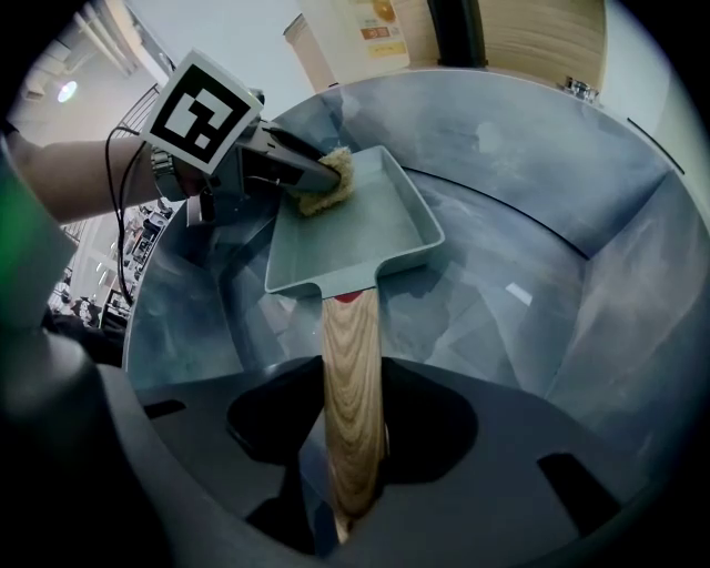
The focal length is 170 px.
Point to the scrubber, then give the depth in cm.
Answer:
[343, 175], 18.7 cm

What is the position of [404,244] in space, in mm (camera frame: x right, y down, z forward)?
(49, -35, 164)

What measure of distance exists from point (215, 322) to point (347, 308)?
189 mm

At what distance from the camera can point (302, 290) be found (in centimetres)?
15.1

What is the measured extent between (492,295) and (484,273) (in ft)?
0.070

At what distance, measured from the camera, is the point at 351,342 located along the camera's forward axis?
0.326ft

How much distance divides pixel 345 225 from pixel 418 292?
120 millimetres

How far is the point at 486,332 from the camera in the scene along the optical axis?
10.8 cm

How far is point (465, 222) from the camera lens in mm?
157

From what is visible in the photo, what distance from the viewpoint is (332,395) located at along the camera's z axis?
0.086 meters

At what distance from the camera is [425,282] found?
0.143 m

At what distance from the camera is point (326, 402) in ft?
0.277

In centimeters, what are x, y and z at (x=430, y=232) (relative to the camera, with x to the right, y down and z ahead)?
(6.5, -4.1, 13.6)

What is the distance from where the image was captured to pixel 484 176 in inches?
5.60

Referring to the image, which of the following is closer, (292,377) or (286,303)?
(292,377)

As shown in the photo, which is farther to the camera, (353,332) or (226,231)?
(226,231)

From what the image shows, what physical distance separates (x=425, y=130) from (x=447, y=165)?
5.0cm
